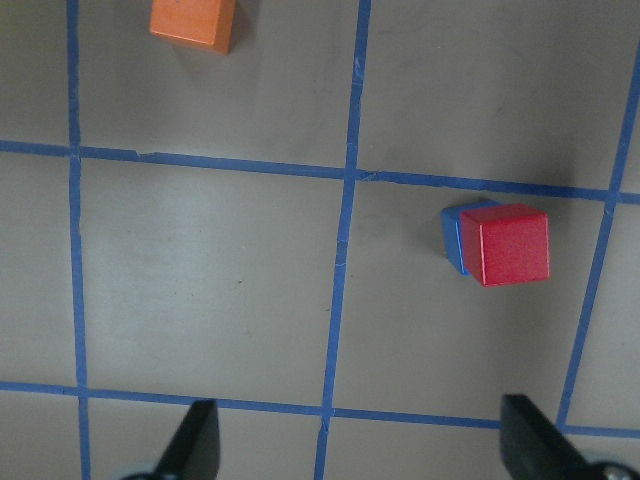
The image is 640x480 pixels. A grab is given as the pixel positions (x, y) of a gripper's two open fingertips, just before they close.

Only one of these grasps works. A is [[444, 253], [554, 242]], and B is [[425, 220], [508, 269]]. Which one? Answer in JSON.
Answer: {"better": "A", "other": "finger_hits_object"}

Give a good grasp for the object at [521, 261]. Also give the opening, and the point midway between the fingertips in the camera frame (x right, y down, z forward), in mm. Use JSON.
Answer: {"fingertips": [[444, 267], [554, 225]], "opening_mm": 89, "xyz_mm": [137, 5, 360]}

